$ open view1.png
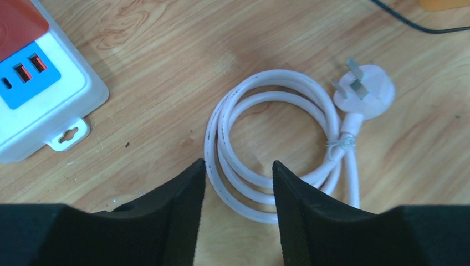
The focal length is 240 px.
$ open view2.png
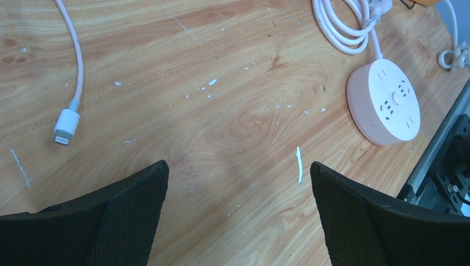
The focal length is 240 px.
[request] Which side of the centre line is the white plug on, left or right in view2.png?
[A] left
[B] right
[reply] [A]
